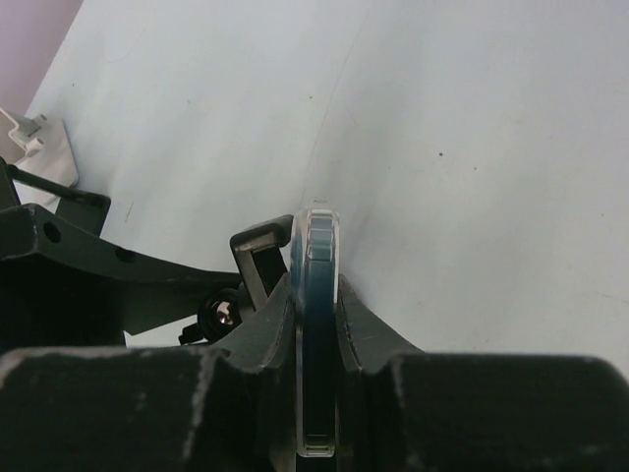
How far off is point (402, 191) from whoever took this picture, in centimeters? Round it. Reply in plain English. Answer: It's 36cm away.
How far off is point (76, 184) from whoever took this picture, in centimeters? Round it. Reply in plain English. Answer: I'd estimate 48cm.
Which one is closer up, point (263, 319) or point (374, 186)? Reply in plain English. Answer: Point (263, 319) is nearer the lens.
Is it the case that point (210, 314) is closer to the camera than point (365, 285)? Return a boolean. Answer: True
